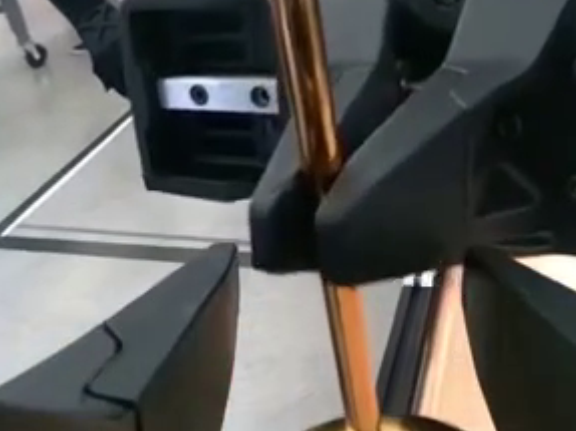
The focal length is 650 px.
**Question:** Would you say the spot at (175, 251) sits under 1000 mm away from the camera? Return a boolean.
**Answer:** False

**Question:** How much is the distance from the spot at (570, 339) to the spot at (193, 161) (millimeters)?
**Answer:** About 104 mm

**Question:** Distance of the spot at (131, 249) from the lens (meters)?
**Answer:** About 2.073 m

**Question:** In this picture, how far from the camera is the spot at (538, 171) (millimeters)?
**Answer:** About 121 mm

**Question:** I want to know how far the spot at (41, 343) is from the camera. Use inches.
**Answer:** About 69.5 in

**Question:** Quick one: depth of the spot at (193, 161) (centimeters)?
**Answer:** About 15.7 cm

